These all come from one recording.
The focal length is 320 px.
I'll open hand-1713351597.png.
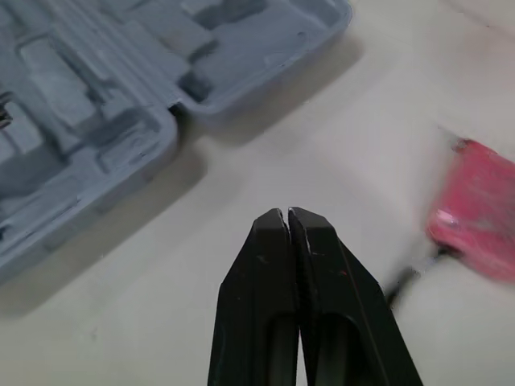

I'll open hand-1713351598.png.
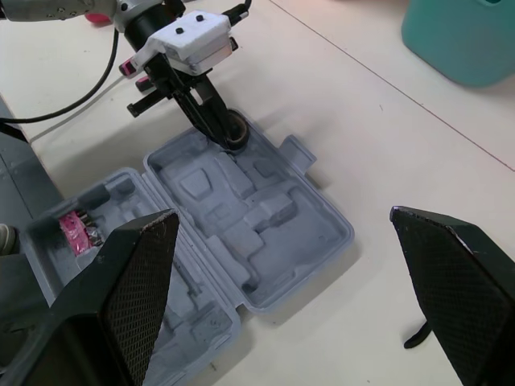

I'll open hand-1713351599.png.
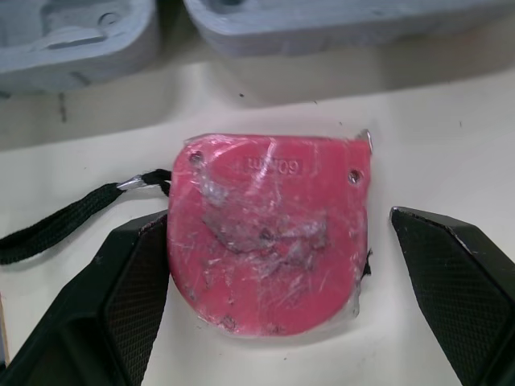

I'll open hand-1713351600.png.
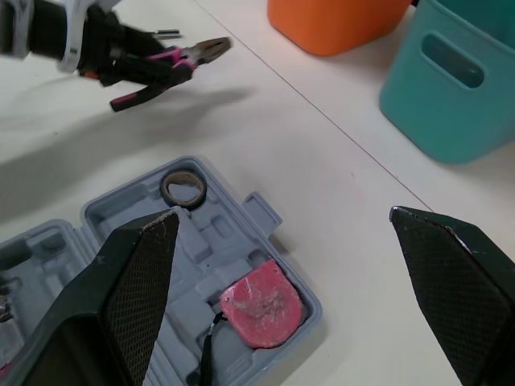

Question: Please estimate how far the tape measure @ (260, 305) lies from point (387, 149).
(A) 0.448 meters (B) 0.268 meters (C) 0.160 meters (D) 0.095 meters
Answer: B

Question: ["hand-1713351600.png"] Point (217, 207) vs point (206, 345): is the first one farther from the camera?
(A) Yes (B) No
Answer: A

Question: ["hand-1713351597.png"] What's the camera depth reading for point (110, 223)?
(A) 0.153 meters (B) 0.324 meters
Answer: A

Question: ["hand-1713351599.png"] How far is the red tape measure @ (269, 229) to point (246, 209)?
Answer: 0.008 meters

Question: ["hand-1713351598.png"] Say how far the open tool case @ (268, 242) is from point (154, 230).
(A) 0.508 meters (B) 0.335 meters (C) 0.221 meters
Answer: C

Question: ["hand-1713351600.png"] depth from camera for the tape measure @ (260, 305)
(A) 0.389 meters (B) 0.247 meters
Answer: B

